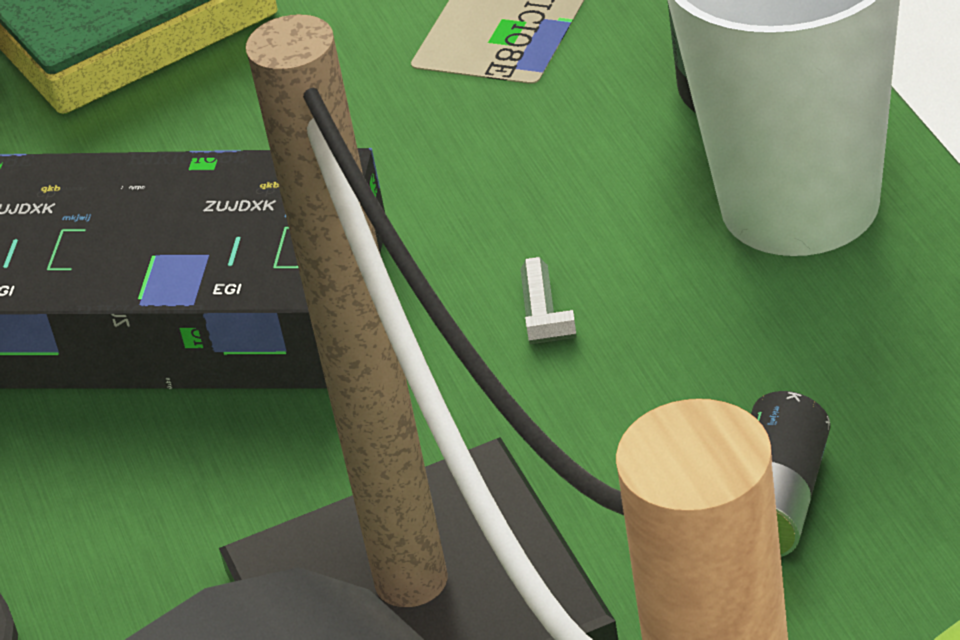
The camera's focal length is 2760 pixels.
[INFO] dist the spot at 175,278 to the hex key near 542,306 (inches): 5.0
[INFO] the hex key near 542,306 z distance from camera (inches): 37.8
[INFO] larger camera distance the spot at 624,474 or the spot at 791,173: spot at 791,173
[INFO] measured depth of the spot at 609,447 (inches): 36.1
